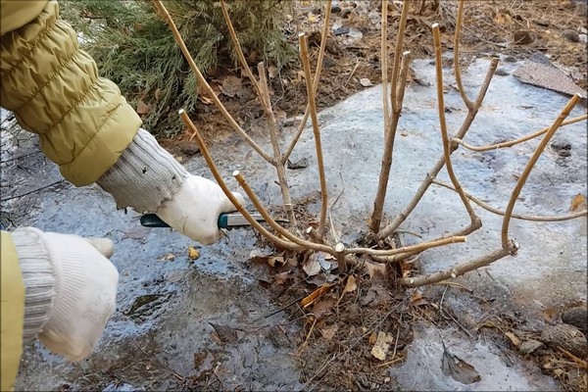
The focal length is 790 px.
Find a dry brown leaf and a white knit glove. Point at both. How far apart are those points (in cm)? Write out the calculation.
Dry brown leaf: at (458, 368), depth ~ 105.1 cm
White knit glove: at (166, 190), depth ~ 109.6 cm
Difference across the image ~ 46.0 cm
Depth difference = 109.6 - 105.1 = 4.5 cm
Distance = sqrt(difference across the image**2 + depth difference**2) = sqrt(46.0**2 + 4.5**2) = 46.2 cm
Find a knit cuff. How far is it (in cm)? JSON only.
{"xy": [34, 280], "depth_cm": 86.6}
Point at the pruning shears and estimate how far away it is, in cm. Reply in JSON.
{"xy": [221, 220], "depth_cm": 113.5}
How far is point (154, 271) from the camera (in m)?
1.234
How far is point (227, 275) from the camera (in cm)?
121.3
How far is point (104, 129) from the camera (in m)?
1.047
